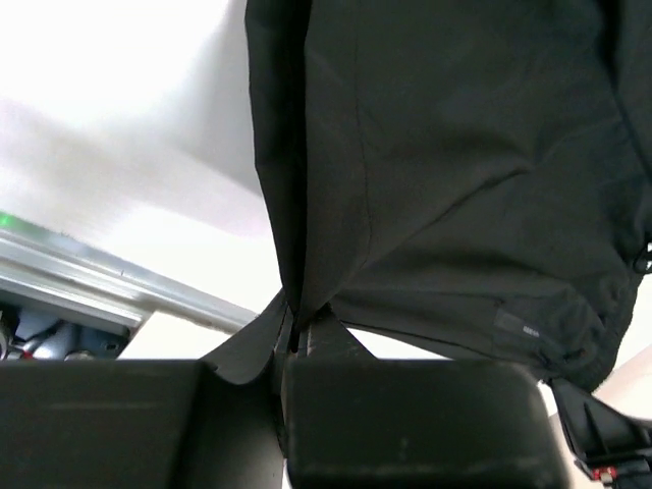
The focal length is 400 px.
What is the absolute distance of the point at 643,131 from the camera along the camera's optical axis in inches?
12.48

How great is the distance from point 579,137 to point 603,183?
0.063 m

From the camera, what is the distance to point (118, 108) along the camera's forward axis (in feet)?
0.674

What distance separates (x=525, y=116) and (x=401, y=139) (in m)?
0.099

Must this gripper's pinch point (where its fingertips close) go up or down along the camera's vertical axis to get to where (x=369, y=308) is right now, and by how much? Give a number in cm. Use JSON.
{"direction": "down", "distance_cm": 3.2}

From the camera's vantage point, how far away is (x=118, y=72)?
7.72 inches

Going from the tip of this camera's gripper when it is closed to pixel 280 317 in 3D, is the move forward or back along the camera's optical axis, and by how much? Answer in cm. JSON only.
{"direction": "back", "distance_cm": 4.3}

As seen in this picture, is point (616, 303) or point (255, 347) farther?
point (616, 303)

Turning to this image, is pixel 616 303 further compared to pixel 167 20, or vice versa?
pixel 616 303

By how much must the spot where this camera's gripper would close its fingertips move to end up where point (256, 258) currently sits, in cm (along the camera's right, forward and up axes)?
(-4.0, 14.4, 1.0)

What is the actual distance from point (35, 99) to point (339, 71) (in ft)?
0.515

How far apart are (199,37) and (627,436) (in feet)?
1.682

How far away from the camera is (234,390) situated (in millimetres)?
43

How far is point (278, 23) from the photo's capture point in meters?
0.200

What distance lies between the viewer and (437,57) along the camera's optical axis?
0.790 ft

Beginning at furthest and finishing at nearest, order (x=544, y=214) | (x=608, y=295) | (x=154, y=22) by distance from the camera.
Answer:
(x=608, y=295), (x=544, y=214), (x=154, y=22)

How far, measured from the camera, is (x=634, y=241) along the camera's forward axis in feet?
1.283

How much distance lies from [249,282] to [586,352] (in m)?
0.396

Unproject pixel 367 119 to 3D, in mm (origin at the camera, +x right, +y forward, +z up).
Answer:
(31, 250, 80)

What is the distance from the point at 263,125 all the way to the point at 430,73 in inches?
4.36

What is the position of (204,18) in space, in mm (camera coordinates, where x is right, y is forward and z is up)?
(-56, 194, 112)

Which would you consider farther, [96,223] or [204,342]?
[204,342]

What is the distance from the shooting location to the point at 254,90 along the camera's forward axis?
212mm

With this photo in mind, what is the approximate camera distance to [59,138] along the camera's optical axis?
205mm

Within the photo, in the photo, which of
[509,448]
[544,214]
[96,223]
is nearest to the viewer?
[509,448]

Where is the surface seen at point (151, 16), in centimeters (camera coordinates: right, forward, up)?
(-7.9, 18.7, 10.9)

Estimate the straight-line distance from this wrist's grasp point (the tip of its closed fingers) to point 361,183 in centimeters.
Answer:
12.9
